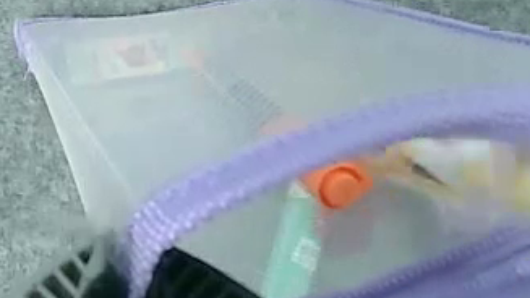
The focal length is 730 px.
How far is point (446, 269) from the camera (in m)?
0.175
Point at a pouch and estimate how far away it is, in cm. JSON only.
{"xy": [216, 73], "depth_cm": 29.5}
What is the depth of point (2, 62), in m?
0.314
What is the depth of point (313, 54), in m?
0.296
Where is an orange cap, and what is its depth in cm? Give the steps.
Location: (337, 183)
Opposite edges: (313, 195), (369, 172)
Span in pixels = sqrt((369 - 313)^2 + (195 - 172)^2) = 61 px
True span: about 2.4 cm
Depth = focal length * true span / span in pixels = 730 * 2.4 / 61 = 28.7 cm
